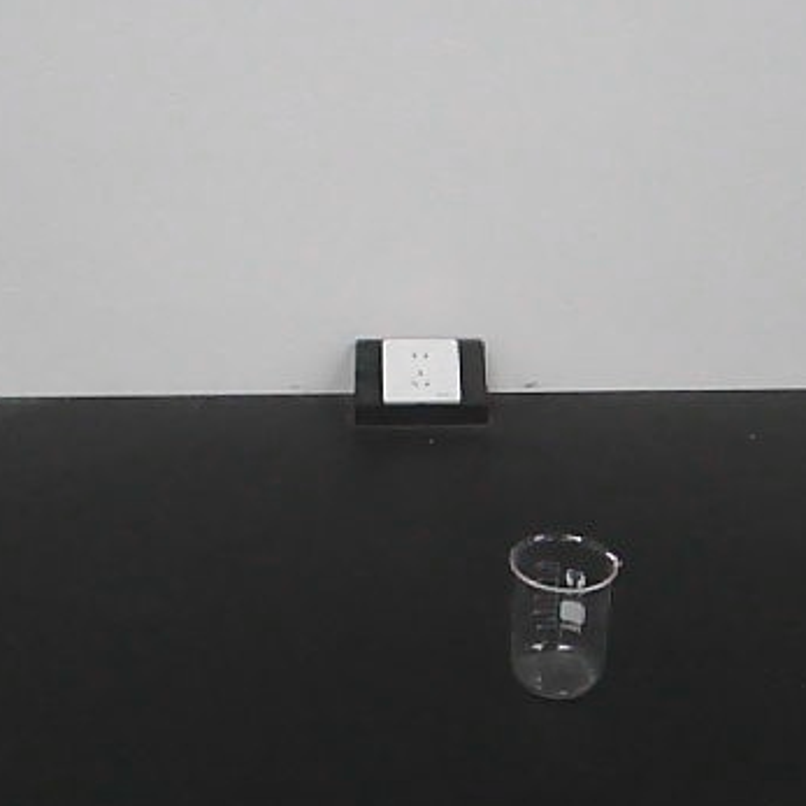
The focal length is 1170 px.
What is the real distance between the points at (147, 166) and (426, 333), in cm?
34.6
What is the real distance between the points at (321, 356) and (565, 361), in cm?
27.5
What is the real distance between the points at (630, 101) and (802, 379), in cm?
38.2
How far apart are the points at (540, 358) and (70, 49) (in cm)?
59.3
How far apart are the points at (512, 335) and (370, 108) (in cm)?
29.2
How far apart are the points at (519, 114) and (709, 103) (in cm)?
20.0
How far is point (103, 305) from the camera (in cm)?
127.0
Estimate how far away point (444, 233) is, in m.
1.255
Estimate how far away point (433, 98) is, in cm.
119.5
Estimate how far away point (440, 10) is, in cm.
116.0
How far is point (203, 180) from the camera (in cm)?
121.8
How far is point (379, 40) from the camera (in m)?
1.171
